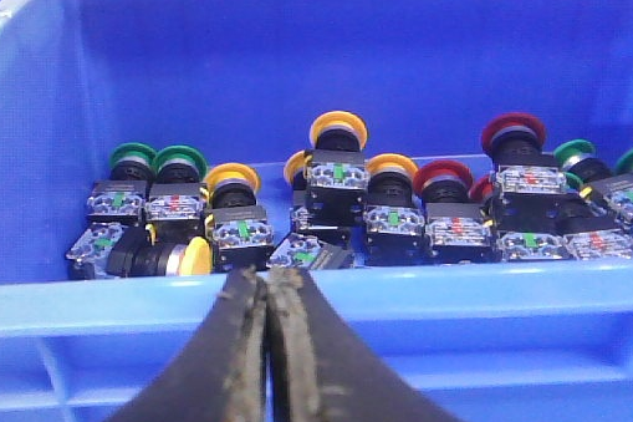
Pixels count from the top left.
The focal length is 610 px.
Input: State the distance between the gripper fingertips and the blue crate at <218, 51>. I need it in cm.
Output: 32.1 cm
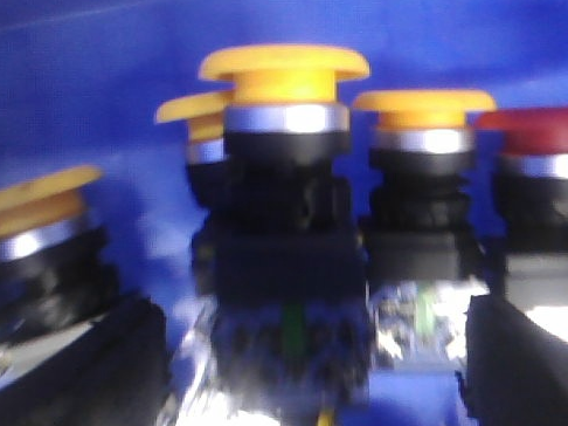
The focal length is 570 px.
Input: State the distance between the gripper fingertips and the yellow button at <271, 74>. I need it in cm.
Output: 6.4 cm
